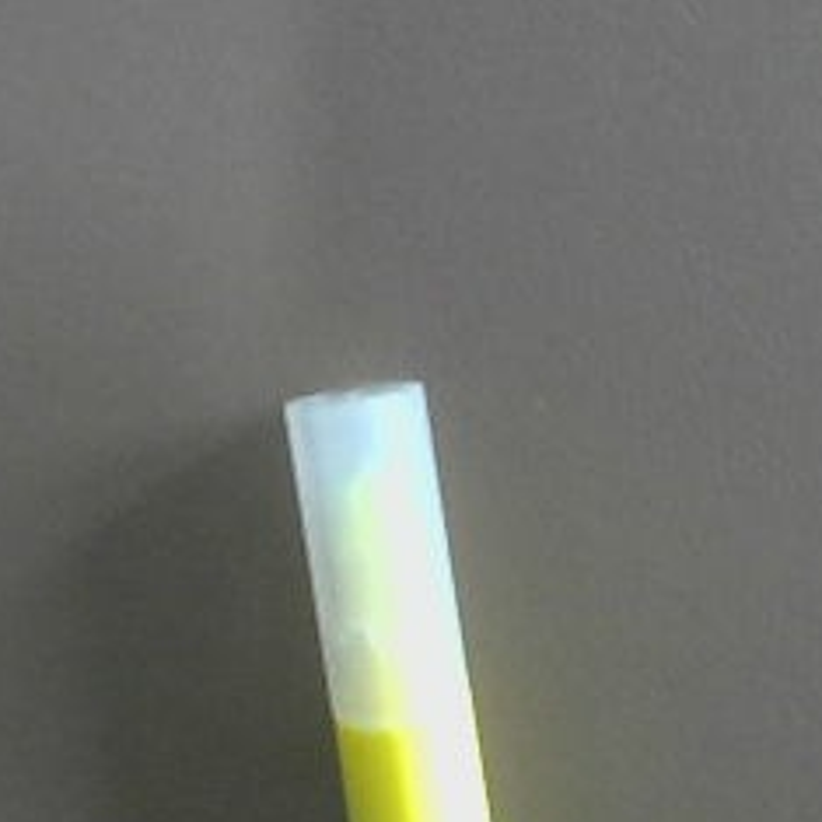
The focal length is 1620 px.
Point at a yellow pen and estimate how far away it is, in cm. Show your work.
Location: (362, 449)
Endpoints: (340, 752), (475, 731)
Apparent size = √((475 − 340)² + (752 − 731)²) = 137 px
Physical size ≈ 1.5 cm
Distance from the camera = focal length × physical size ÷ apparent size = 1620 × 1.5 ÷ 137 = 17.7 cm
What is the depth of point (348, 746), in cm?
17.7
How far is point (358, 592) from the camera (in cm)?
17.6
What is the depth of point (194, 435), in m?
0.187
